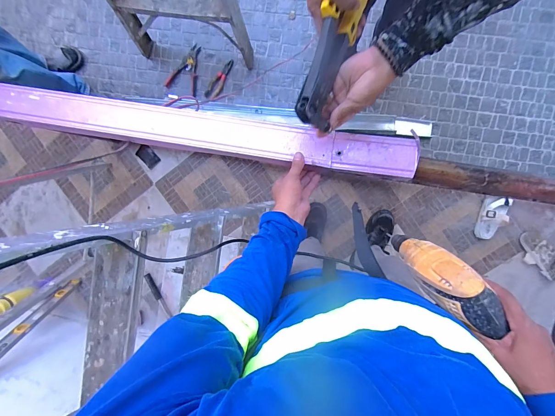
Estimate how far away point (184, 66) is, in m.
1.35
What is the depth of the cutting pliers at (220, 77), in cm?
133.4
